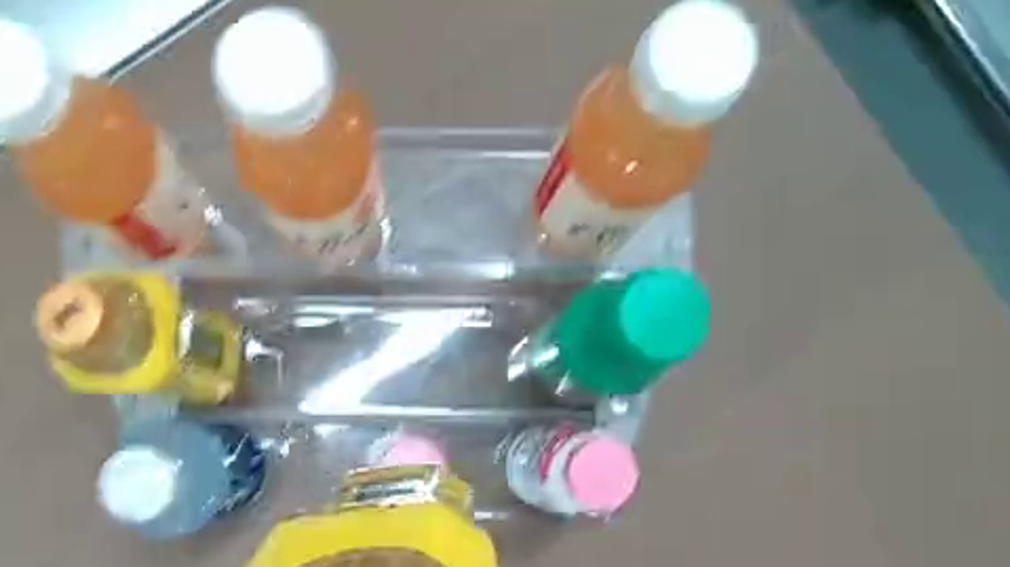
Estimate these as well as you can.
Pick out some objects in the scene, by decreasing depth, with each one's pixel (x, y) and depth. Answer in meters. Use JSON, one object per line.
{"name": "pink cap bottle", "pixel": [405, 447], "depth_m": 0.488}
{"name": "blue bottle", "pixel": [167, 479], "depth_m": 0.437}
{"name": "green cap bottle", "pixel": [618, 336], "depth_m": 0.372}
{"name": "orange juice bottle", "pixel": [302, 144], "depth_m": 0.308}

